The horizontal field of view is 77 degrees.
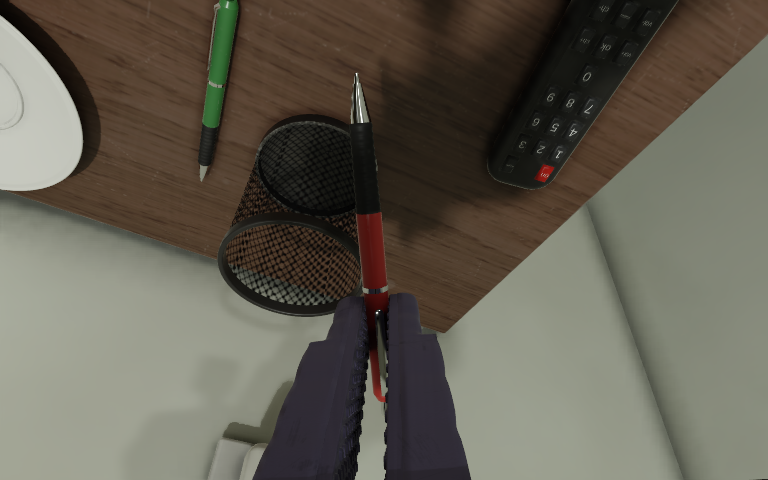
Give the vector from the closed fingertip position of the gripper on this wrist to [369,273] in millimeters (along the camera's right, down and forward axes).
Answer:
(-4, -21, -15)

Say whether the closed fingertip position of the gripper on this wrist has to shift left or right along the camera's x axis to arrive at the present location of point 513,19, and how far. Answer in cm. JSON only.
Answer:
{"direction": "right", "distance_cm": 7.1}

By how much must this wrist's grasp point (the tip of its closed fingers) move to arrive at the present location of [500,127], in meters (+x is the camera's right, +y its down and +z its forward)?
(0.075, -0.105, 0.101)

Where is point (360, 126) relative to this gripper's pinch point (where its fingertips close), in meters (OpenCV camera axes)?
(-0.007, -0.076, -0.027)

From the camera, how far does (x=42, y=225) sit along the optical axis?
379mm

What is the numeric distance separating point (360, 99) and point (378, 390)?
0.117 meters

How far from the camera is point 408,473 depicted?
0.304 ft

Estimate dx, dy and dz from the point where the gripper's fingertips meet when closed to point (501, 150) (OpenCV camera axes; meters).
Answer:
(0.075, -0.090, 0.094)

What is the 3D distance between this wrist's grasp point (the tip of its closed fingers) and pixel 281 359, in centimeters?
21.9

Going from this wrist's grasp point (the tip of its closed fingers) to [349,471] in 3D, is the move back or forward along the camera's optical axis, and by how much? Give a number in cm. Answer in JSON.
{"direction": "back", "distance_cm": 8.7}

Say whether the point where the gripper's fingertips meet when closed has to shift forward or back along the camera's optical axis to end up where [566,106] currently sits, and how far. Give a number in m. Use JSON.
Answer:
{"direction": "forward", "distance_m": 0.067}

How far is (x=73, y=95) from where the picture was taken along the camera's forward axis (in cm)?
30.5

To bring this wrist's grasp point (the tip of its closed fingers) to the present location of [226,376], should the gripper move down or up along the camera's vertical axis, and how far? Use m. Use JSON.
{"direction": "down", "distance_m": 0.069}

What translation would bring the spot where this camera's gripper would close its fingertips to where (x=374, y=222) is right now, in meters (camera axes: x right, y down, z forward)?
(-0.002, -0.041, -0.019)

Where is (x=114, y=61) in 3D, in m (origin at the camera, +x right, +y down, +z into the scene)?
(-0.159, -0.105, 0.287)

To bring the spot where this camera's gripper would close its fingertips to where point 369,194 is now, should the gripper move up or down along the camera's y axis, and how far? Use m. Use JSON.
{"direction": "up", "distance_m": 0.052}

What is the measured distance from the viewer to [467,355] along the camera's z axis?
1.613 feet

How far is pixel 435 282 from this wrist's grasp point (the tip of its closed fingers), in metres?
0.220
